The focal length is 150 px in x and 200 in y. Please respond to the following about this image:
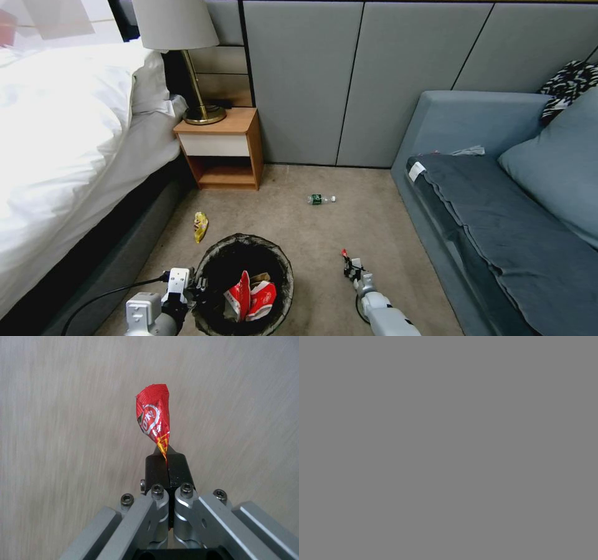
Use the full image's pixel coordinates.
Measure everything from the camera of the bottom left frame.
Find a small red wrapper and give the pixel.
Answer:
(154,415)

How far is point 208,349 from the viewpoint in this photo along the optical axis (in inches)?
11.17

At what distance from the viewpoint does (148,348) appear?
0.279 meters

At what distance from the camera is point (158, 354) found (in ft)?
0.912
